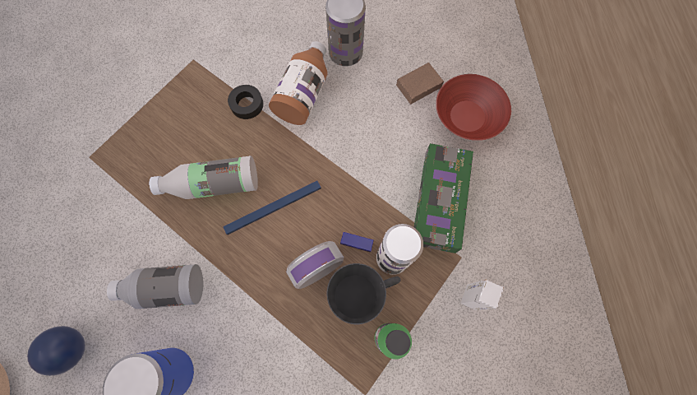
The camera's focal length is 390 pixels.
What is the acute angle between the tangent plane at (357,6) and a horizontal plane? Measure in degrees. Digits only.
0
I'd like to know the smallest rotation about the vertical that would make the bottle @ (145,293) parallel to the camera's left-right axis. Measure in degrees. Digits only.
4
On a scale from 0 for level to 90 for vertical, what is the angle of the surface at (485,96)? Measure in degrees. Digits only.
45
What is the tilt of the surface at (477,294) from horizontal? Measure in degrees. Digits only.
89
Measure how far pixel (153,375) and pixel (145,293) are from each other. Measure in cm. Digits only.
12.5
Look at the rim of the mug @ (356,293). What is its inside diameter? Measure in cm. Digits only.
7.9
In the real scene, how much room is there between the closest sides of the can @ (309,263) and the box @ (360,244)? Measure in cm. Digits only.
1.9
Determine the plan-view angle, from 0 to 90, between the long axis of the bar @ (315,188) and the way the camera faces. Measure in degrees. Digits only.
62
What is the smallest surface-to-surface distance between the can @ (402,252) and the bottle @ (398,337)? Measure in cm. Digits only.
7.4
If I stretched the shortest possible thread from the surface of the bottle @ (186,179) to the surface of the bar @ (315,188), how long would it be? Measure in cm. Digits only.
3.0
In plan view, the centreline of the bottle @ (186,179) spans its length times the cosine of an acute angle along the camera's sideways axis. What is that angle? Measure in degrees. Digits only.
8
